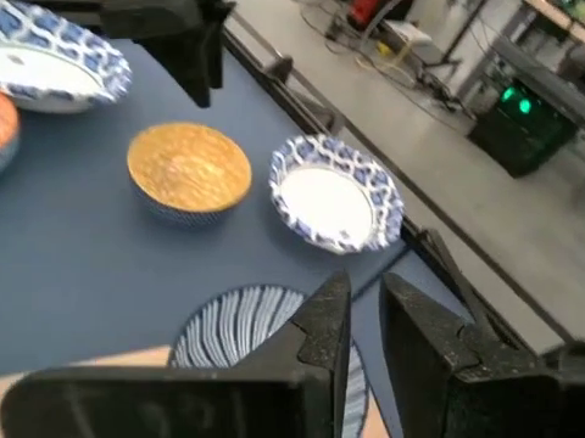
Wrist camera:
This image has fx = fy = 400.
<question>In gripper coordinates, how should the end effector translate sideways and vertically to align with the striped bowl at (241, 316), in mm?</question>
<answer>The in-plane displacement from the gripper axis to the striped bowl at (241, 316) amounts to 68 mm to the left and 95 mm down.</answer>
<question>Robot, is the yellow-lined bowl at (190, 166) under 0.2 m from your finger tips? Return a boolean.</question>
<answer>false</answer>
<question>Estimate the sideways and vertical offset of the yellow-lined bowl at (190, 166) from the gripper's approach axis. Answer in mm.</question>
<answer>The sideways and vertical offset from the gripper's axis to the yellow-lined bowl at (190, 166) is 169 mm to the left and 44 mm down.</answer>
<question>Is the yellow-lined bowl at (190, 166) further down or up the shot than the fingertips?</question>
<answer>In the shot, the yellow-lined bowl at (190, 166) appears further up.</answer>
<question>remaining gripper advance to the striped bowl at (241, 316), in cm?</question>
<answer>Counting only the direction the gripper points, the striped bowl at (241, 316) is ahead of the jaw tips by 13 cm.</answer>
